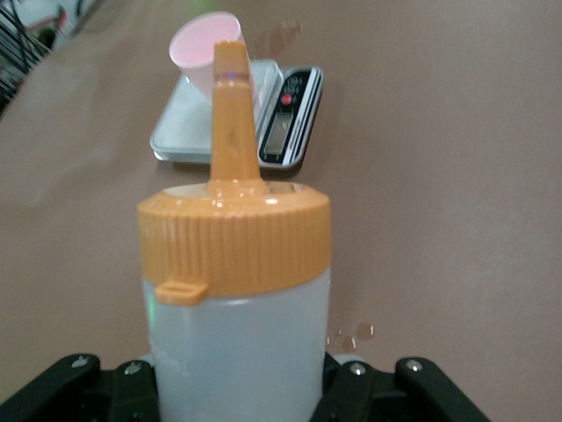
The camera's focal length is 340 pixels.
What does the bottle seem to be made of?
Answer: Translucent plastic
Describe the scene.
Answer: A squeeze bottle with an orange nozzle cap is held between black gripper fingers above a brown surface. Behind it, a pink cup rests on a small digital scale. A few drops of liquid are on the surface, and some dark cables show in the top left corner.
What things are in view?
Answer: A squeeze bottle, a pink cup, a digital scale, black gripper fingers, liquid drops and some cables are in view.
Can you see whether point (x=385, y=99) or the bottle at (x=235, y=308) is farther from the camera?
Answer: It would be point (x=385, y=99).
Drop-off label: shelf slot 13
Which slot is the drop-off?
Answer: Shelf slot 13
